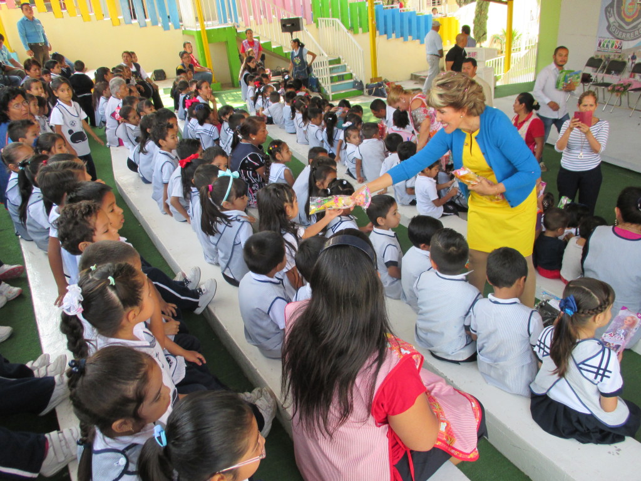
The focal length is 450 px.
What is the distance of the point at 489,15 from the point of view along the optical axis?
17.7 metres

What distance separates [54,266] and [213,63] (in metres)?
11.0

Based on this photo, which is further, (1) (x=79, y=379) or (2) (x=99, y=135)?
(2) (x=99, y=135)

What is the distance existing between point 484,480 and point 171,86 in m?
12.1

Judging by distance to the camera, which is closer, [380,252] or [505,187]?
[505,187]

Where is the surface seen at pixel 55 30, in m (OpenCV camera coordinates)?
(-6.82, -5.40, 11.58)

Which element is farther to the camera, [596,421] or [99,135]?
[99,135]

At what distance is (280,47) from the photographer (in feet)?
38.7

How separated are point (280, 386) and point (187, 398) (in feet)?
3.54

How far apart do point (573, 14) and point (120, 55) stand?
36.1 feet

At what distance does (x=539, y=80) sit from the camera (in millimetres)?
4973

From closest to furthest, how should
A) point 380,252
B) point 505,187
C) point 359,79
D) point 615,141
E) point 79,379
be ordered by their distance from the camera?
1. point 79,379
2. point 505,187
3. point 380,252
4. point 615,141
5. point 359,79

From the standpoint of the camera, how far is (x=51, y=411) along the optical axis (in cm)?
241

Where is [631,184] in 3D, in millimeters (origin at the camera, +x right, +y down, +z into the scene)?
(3199, -577, 4633)

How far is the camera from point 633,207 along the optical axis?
241 cm

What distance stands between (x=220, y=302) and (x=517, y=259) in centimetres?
192

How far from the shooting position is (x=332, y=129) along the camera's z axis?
5.70 metres

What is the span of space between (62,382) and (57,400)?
0.30 feet

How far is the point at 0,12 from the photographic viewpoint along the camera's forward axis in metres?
11.0

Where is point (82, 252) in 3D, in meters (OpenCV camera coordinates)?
(-1.19, 0.06, 2.26)

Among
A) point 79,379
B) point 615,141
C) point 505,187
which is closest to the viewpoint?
point 79,379

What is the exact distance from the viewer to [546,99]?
493 centimetres

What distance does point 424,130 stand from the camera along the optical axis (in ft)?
14.2
